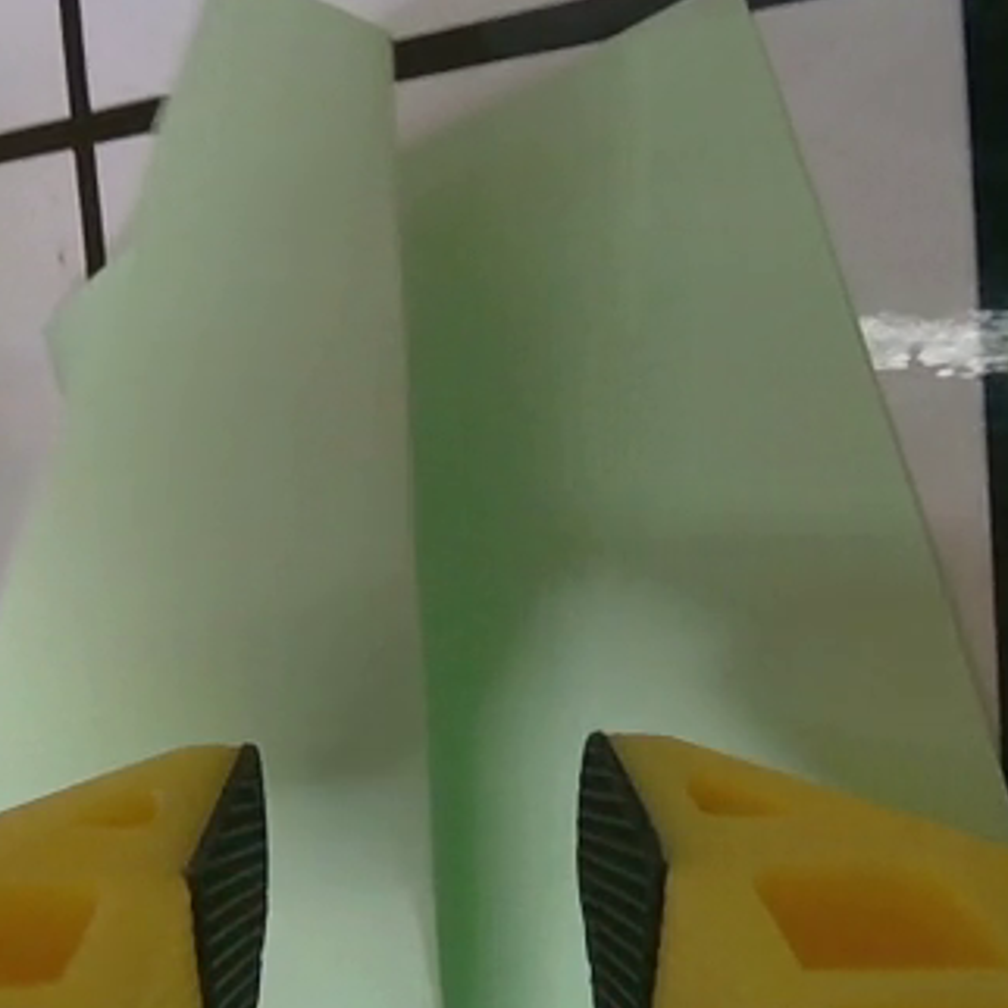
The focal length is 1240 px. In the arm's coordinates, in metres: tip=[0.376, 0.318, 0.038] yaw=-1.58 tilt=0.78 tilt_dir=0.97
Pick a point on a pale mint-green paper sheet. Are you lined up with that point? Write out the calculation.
Pale mint-green paper sheet: pixel (671, 540)
Going straight down, the gripper lands at: (587, 715)
Error right in the image ≈ 0.009 m
Error up in the image ≈ 0.017 m
Image right, in the arm's axes = (cos(yaw), sin(yaw)) = (cos(-1.58), sin(-1.58)) = (-0.009, -1.000)
Image up, in the arm's axes = (-sin(yaw), cos(yaw)) = (1.000, -0.009)
Move = error right × image right + error up × image up = 0.009 × (-0.009, -1.000) + 0.017 × (1.000, -0.009) = (0.017, -0.009) m
Target = tip + move = (0.376, 0.318) + (0.017, -0.009) = (0.393, 0.309) m
Length of the move = √(0.017² + (-0.009)²) = 0.019 m
Lined up (within 0.02 m)? 0.019 < 0.02, so yes
